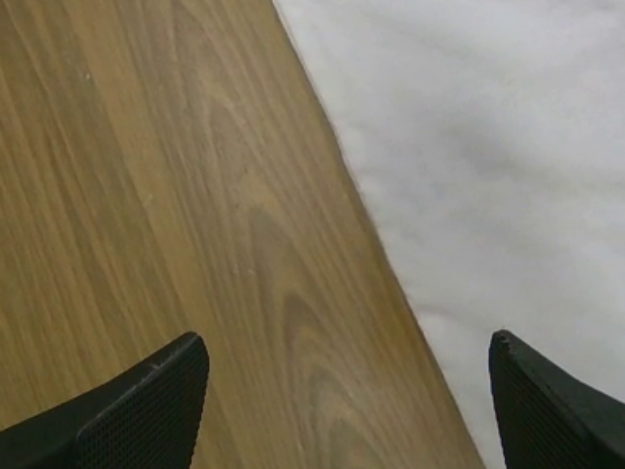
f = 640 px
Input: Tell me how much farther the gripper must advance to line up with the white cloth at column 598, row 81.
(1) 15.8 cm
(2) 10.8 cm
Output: 2
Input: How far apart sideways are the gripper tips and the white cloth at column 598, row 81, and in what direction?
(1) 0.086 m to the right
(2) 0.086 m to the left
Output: 1
